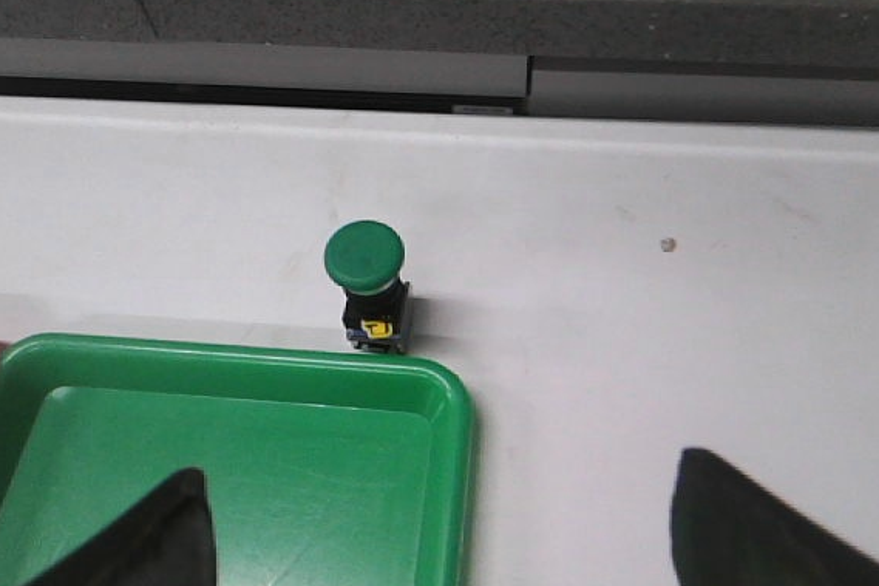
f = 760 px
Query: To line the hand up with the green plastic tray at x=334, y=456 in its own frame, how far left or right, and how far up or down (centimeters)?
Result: Left: 6 centimeters and down: 14 centimeters.
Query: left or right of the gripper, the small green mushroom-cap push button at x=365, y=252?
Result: Left.
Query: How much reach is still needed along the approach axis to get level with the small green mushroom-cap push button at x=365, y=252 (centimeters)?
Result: Approximately 24 centimeters.
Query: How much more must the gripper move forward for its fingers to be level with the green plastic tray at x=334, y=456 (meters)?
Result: Approximately 0.24 meters.
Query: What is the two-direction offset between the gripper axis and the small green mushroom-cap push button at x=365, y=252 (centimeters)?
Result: Left: 4 centimeters and down: 3 centimeters.
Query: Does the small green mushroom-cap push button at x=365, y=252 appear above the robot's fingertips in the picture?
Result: Yes.
